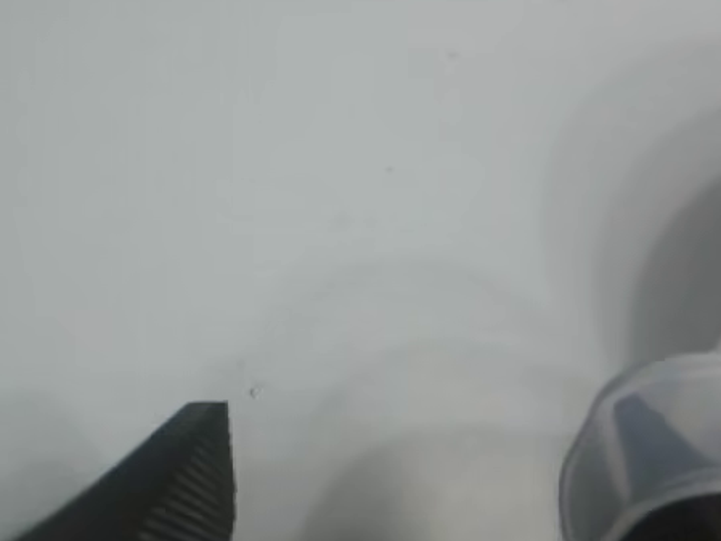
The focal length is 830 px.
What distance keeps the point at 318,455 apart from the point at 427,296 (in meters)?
0.05

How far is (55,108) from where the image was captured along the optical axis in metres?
0.25

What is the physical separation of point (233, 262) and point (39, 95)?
90mm

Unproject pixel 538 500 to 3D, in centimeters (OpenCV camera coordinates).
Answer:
(3.8, 4.9, 17.5)

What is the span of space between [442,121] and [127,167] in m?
0.09

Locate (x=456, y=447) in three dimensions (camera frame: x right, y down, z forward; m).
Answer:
(0.021, 0.039, 0.183)

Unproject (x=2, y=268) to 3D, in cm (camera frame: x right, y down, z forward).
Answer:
(-8.9, 0.0, 21.5)

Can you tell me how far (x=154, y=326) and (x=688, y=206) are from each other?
0.488 ft

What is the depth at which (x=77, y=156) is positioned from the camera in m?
0.24

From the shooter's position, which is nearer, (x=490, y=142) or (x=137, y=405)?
(x=137, y=405)

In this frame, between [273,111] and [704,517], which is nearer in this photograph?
[704,517]

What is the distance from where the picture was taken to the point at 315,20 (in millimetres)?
287

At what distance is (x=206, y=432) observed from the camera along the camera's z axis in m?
0.11

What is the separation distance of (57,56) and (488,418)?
18.0 centimetres

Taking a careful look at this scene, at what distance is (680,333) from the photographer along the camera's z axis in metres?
0.20

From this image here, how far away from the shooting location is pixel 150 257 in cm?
21.8

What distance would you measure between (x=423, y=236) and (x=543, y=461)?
71 mm

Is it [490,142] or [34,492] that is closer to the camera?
[34,492]

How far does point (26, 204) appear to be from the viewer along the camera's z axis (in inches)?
9.01

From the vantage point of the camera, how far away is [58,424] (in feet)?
0.61

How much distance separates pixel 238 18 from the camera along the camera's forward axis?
28.6 cm

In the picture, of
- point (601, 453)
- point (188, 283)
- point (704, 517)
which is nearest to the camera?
point (704, 517)

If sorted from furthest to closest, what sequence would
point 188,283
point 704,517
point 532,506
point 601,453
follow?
point 188,283 → point 532,506 → point 601,453 → point 704,517
